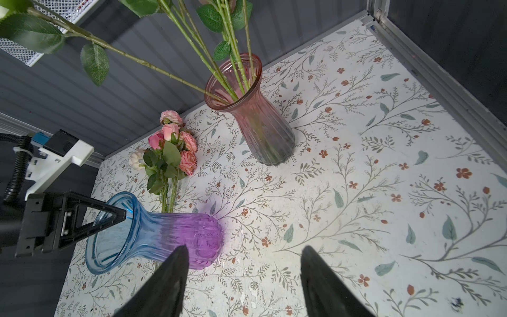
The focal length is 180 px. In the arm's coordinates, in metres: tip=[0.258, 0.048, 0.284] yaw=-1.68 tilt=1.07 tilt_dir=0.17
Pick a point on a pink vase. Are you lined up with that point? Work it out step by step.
Pink vase: pixel (264, 128)
Where the gripper would land if lowered vertically: (314, 262)
Offset right in the picture ≈ -0.027 m
Offset up in the picture ≈ 0.194 m
Picture right, in the arm's axes = (cos(yaw), sin(yaw)) = (cos(-1.68), sin(-1.68)) = (-0.109, -0.994)
Picture up, in the arm's axes = (-sin(yaw), cos(yaw)) = (0.994, -0.109)
Move = offset right · picture right + offset up · picture up = -0.027 · (-0.109, -0.994) + 0.194 · (0.994, -0.109) = (0.196, 0.006) m
Target = tip + move = (0.258, 0.048) + (0.196, 0.006) = (0.454, 0.054) m
Distance to move = √(0.196² + 0.006²) = 0.196 m
Lined up (within 0.02 m)? 0.196 ≥ 0.02, so no
